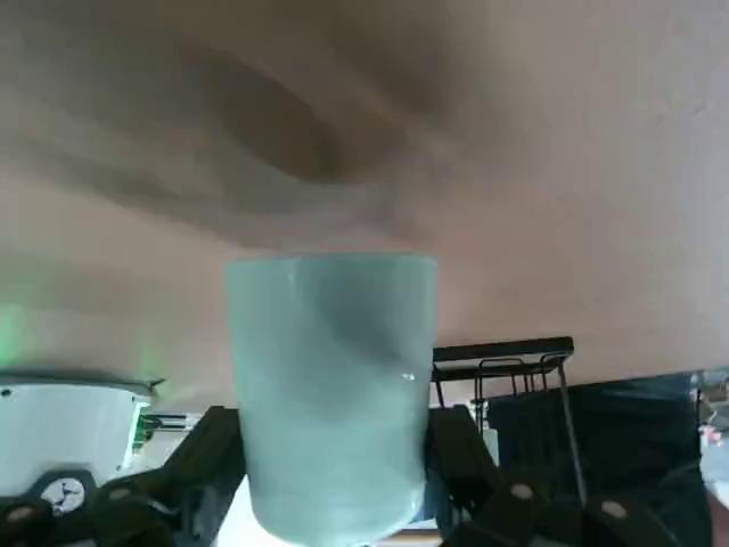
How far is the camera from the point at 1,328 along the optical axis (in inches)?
12.34

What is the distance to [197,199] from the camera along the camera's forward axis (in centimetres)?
17.3

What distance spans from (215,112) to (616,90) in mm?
119

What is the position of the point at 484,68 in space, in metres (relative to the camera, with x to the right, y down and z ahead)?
(0.032, -0.058, 0.120)

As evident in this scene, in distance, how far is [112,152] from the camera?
0.475 ft

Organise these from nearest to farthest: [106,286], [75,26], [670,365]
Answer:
[75,26] < [106,286] < [670,365]

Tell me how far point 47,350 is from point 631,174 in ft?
1.451

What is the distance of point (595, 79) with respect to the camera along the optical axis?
0.413ft

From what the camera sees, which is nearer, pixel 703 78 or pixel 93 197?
pixel 703 78

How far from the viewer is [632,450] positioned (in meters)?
0.710

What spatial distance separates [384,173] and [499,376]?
0.422 meters

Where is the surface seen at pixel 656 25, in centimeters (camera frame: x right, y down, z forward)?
(7.3, -6.4, 11.0)

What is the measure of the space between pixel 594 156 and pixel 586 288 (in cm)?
15.6

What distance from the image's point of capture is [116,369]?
456 mm

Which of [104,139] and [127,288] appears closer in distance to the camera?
[104,139]

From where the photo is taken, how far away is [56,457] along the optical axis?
1.429 feet

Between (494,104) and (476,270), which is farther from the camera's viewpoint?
(476,270)

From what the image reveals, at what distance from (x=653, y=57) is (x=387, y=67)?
7.3cm

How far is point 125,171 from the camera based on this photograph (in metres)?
0.155

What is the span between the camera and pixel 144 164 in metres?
0.152

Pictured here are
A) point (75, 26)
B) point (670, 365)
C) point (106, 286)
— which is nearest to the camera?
point (75, 26)

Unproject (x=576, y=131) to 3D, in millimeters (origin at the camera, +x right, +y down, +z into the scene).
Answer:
(70, -49, 146)

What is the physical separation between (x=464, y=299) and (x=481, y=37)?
0.205 metres
